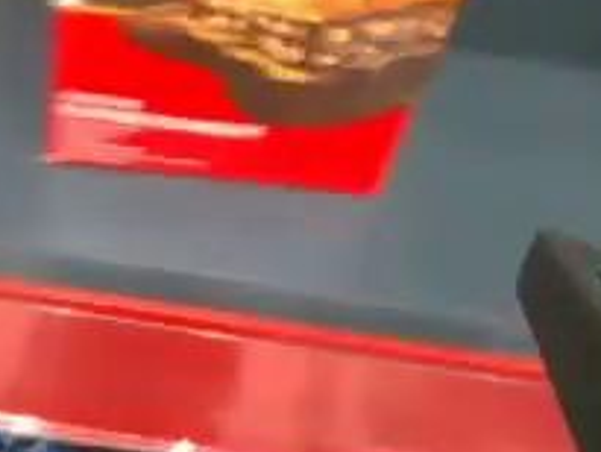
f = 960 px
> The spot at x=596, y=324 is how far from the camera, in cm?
12.1 cm
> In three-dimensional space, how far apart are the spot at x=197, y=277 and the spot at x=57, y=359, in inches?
1.6 in
